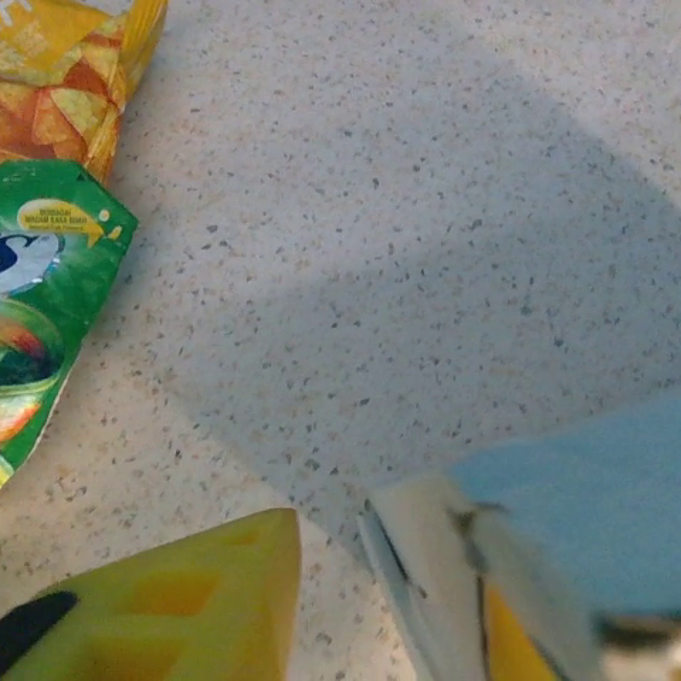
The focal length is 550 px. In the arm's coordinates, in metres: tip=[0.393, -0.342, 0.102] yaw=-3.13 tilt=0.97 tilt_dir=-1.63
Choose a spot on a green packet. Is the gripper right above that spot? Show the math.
Green packet: pixel (24, 237)
Where the gripper would land: (356, 585)
Offset right in the image: about -0.115 m
Offset up in the image: about 0.101 m
Image right, in the arm's axes = (cos(yaw), sin(yaw)) = (cos(-3.13), sin(-3.13)) = (-1.000, -0.012)
Image up, in the arm's axes = (-sin(yaw), cos(yaw)) = (0.012, -1.000)
Move = offset right * image right + offset up * image up = -0.115 * (-1.000, -0.012) + 0.101 * (0.012, -1.000) = (0.116, -0.100) m
Goal = tip + move = (0.393, -0.342) + (0.116, -0.100) = (0.509, -0.442) m
Length of the move = sqrt(0.116^2 + (-0.100)^2) = 0.153 m
Lined up (within 0.02 m)? 0.153 >= 0.02, so no
